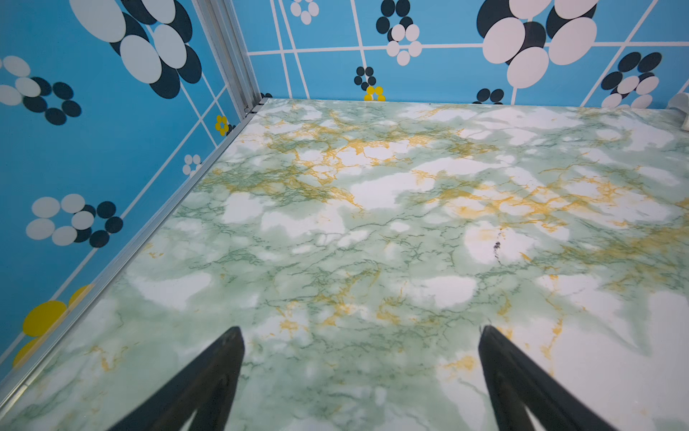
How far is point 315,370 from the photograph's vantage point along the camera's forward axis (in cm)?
15.4

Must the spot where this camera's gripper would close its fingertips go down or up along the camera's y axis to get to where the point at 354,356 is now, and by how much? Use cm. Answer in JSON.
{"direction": "down", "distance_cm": 4.4}

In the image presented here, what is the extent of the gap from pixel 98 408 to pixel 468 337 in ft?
0.773

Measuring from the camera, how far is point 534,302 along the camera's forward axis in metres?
0.177

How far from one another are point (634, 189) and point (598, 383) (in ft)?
0.691

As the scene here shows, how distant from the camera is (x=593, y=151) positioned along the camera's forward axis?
0.960 feet

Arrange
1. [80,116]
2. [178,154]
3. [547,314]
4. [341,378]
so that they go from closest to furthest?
[341,378] < [547,314] < [80,116] < [178,154]

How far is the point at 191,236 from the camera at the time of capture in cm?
22.8

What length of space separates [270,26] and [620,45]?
513 mm

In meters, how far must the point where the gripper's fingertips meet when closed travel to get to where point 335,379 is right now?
0.079

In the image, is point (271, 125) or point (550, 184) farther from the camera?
point (271, 125)

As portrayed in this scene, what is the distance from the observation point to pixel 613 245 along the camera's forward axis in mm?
207

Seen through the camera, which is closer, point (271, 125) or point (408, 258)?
point (408, 258)

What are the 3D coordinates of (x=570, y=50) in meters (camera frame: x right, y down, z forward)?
(0.312, -0.206, 0.350)

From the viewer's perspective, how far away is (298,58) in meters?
0.398

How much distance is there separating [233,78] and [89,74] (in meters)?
0.198

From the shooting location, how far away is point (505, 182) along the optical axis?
0.858 feet

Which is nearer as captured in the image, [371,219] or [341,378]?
[341,378]

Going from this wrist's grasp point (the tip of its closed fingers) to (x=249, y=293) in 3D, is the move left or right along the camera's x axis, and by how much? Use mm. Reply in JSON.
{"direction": "left", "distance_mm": 83}

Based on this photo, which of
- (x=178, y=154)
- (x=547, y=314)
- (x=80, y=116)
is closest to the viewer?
(x=547, y=314)

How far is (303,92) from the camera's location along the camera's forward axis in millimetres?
434

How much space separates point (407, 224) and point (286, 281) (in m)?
0.117

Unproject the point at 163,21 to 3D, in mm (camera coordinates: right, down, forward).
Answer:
(-238, -206, 294)

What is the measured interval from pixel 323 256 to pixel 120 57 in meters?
0.294

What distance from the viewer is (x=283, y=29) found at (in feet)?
1.227

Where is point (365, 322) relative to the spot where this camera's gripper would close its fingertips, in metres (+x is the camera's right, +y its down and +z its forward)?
(0.007, 0.029, 0.078)

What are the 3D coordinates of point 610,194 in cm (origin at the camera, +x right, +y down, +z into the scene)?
(25.9, -0.7, 24.5)
